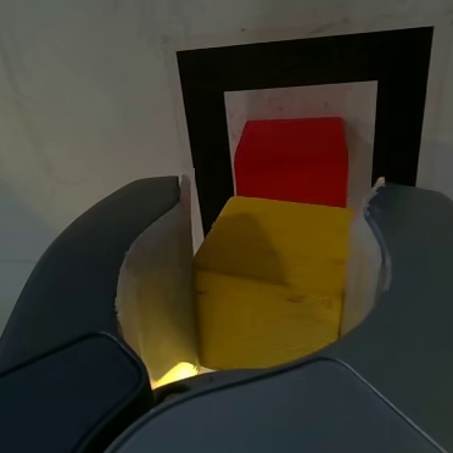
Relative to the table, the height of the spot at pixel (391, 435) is 16cm.
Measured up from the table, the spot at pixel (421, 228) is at 12cm.
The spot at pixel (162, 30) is 0cm above the table.
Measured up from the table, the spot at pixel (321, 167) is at 4cm.
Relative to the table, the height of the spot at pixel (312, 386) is 15cm.
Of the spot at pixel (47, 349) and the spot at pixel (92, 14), the spot at pixel (47, 349) is higher.
